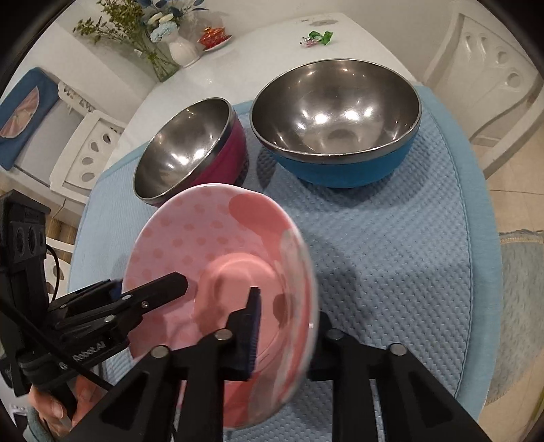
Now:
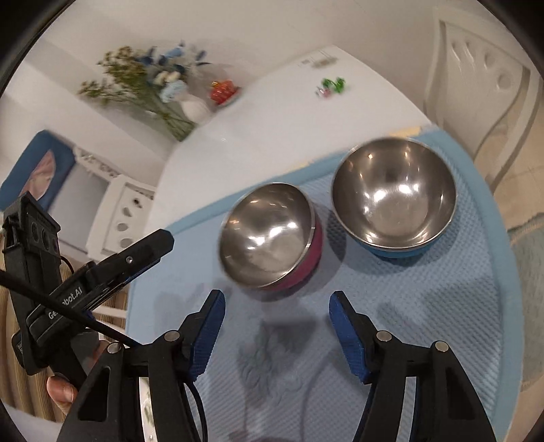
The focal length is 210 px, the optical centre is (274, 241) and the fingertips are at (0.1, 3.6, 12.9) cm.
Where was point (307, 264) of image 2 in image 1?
[214, 176]
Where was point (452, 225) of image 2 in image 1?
[417, 172]
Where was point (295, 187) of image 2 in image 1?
[223, 100]
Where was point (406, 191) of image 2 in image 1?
[355, 117]
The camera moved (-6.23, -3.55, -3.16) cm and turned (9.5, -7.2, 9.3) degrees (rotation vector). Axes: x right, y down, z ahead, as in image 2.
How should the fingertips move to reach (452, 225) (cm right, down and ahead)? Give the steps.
In image 1: (417, 172)
Lens distortion: too large to triangulate
Depth by eye ≈ 15.5 cm
Right of the camera ≈ 18.1 cm
Down from the camera ≈ -1.6 cm
From the fingertips = (right, down, depth) − fingertips = (18.1, -1.6, 15.5) − (0.1, 3.6, 12.9) = (18.0, -5.2, 2.6) cm
Between the fingers? no
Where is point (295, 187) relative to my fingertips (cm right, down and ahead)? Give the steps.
In image 1: (223, 100)
Lens distortion: too large to triangulate
Depth by eye ≈ 20.1 cm
Right of the camera ≈ 2.1 cm
Down from the camera ≈ -5.3 cm
From the fingertips = (right, down, depth) − fingertips = (2.1, -5.3, 20.1) − (0.1, 3.6, 12.9) = (2.0, -8.9, 7.2) cm
Between the fingers? no
